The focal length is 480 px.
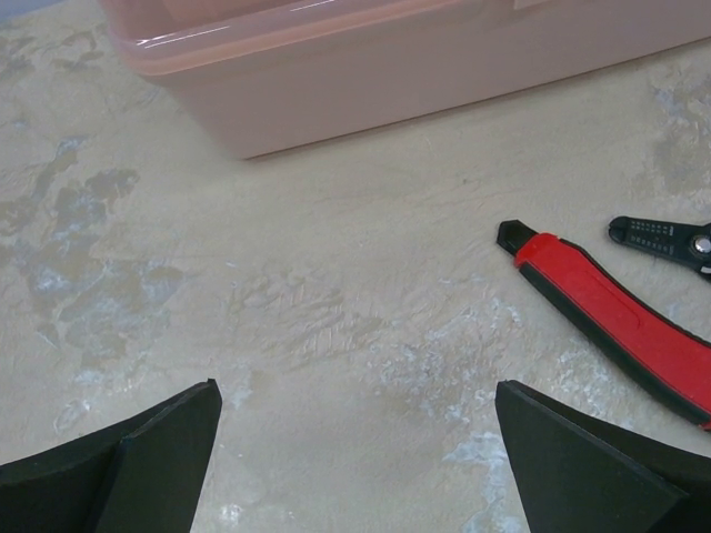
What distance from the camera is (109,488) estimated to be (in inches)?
3.20

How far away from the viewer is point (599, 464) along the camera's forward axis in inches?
3.27

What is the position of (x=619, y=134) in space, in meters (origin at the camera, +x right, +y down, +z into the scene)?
(0.168, -0.084, 0.302)

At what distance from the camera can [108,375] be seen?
289 millimetres

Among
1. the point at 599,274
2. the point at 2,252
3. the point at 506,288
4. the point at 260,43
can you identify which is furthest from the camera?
the point at 2,252

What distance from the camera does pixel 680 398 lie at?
23.2 cm

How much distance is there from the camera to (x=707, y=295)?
26.5cm

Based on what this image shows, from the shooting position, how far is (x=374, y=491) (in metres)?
0.253

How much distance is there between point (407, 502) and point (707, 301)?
20.0cm

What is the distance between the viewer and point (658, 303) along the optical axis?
0.266 m

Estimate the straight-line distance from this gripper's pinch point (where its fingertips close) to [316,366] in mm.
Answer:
135

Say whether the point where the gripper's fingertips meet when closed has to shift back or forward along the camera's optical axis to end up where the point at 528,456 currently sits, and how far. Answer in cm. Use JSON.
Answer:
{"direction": "back", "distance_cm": 2.8}

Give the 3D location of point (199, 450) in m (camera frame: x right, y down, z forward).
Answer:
(-0.041, 0.048, 0.126)

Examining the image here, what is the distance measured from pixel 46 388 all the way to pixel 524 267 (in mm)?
293

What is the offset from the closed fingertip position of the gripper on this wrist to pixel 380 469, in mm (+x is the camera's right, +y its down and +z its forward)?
(13, 71, 110)

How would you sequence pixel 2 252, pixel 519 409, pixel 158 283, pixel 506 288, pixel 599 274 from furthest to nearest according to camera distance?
pixel 2 252, pixel 158 283, pixel 506 288, pixel 599 274, pixel 519 409

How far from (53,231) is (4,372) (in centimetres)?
9.4

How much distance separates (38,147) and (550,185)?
0.356 metres

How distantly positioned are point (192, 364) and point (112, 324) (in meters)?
0.060

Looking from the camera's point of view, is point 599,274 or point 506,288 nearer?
point 599,274

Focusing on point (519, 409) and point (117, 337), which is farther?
point (117, 337)

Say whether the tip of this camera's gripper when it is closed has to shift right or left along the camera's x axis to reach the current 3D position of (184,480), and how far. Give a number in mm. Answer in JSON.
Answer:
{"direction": "left", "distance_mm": 42}

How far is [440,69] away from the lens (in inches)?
10.54

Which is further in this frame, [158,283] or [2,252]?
[2,252]

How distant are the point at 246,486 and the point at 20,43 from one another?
38.1 cm

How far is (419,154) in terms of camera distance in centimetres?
31.3

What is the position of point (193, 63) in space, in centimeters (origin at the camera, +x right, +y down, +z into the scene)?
(-7.3, -9.1, 21.9)
